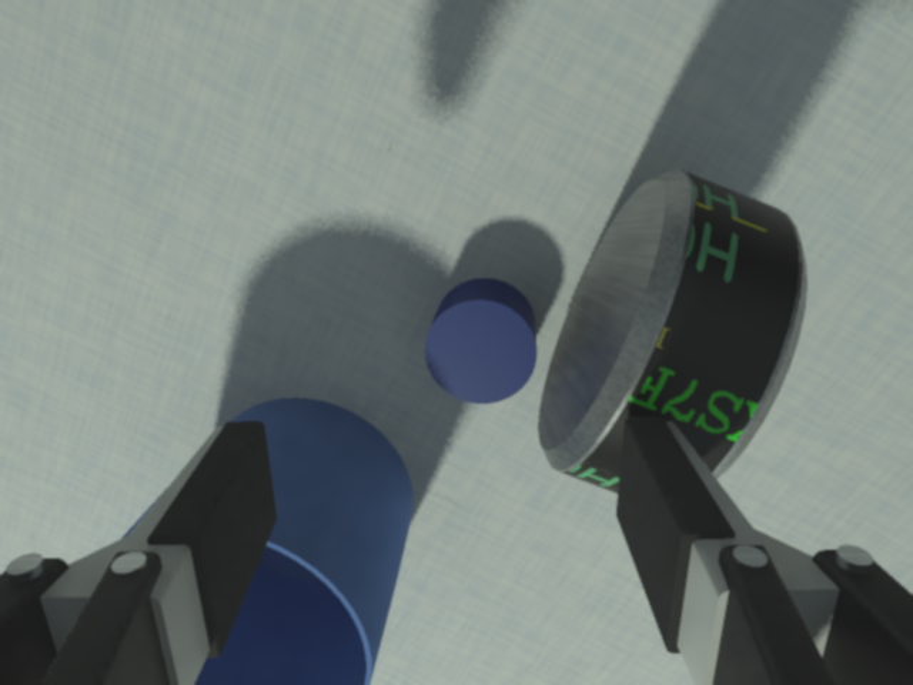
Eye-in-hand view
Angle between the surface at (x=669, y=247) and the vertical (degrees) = 30
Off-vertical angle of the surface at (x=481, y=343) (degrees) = 90
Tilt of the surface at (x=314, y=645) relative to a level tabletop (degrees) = 89
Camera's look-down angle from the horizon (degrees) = 67
